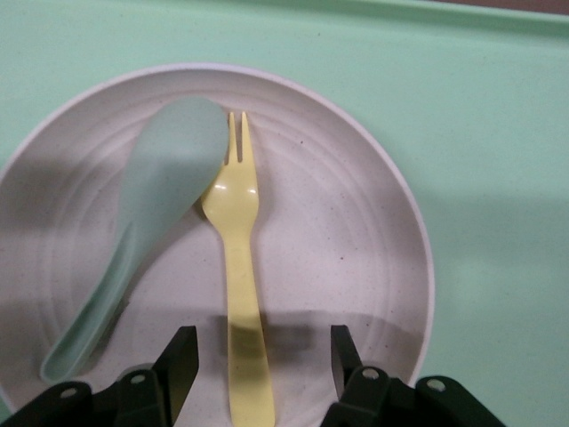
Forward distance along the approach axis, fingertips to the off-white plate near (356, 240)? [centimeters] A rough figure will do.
Approx. 1 centimeter.
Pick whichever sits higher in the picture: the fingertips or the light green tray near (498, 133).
In the picture, the light green tray near (498, 133) appears higher than the fingertips.
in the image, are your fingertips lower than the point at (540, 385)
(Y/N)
N.
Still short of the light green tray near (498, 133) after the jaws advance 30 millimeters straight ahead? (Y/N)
N
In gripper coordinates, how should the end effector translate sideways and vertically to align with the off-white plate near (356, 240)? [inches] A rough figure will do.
To line the gripper up with the off-white plate near (356, 240) in its own frame, it should move 2 inches right and 2 inches up.
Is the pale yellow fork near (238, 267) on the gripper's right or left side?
Left for the pale yellow fork near (238, 267).
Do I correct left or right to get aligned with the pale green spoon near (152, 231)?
Hmm, left.
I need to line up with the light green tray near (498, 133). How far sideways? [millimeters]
Roughly 114 millimeters right for the light green tray near (498, 133).
